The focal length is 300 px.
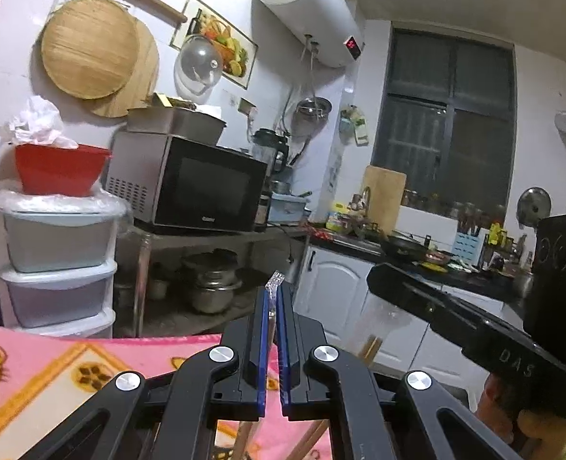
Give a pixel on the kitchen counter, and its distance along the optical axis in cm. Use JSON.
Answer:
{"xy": [478, 283], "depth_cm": 141.8}

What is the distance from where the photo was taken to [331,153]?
2.075 metres

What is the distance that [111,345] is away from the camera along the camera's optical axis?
0.555 metres

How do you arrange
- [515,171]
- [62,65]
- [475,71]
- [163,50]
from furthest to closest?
1. [475,71]
2. [515,171]
3. [163,50]
4. [62,65]

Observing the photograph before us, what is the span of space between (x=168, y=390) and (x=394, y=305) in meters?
0.124

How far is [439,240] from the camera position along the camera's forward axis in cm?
194.2

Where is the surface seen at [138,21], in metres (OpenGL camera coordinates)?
(-0.520, 0.768, -0.798)

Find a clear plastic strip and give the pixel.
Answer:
[275,278]

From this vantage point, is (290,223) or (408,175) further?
(408,175)

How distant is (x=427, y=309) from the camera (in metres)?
0.137

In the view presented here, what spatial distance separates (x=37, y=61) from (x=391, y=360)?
7.153 feet

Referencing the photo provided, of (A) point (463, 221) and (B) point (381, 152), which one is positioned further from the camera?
(B) point (381, 152)

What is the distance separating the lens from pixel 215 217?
93.8 cm

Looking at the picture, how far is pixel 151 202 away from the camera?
2.559ft

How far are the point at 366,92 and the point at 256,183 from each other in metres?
1.660

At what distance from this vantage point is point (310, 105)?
1.927 m

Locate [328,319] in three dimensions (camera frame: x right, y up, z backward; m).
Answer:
(0.287, -0.554, -1.774)

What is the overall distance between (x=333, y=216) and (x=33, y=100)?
6.597ft

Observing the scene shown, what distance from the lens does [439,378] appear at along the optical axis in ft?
4.783
